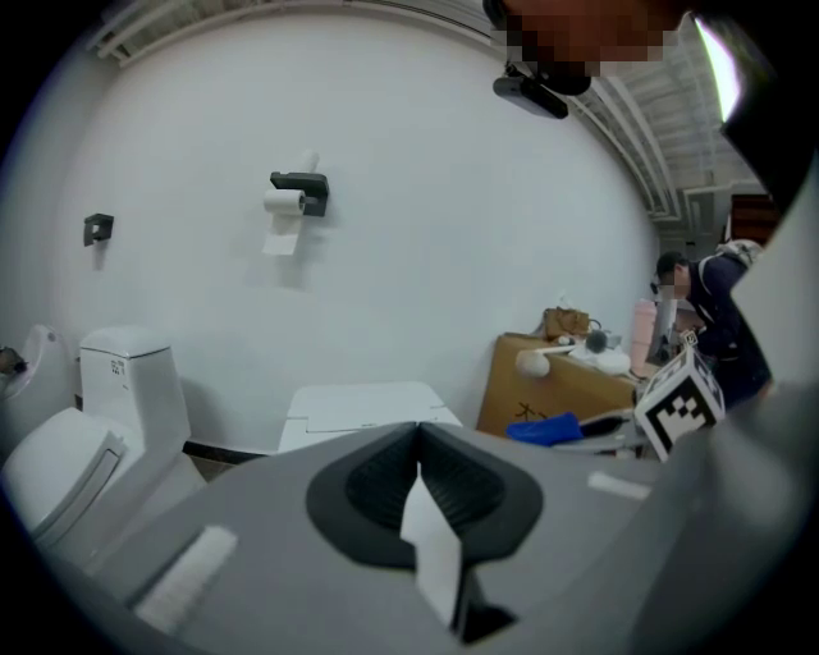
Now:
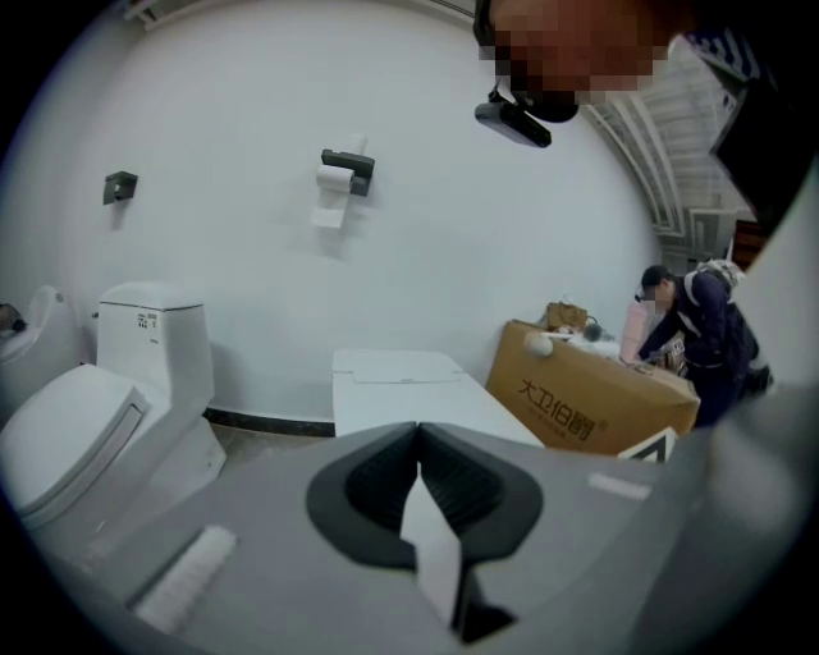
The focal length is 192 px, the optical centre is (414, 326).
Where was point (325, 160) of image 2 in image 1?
[276, 184]
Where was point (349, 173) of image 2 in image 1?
[298, 194]
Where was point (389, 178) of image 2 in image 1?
[350, 194]
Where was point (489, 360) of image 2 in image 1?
[482, 380]
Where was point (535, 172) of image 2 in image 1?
[515, 168]
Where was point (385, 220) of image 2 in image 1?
[346, 240]
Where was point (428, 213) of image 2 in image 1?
[393, 226]
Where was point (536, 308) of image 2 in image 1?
[532, 318]
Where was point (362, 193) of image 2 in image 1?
[319, 214]
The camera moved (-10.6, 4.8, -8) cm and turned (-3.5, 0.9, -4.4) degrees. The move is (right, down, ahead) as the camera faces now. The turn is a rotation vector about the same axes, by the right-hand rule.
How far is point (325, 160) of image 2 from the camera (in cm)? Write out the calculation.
Same point in image 1: (276, 184)
Lens distortion: too large to triangulate
Depth by eye ≈ 48.0 cm
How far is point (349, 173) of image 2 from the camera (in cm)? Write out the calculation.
Same point in image 1: (298, 194)
Lens distortion: too large to triangulate
Depth by eye ≈ 47.9 cm
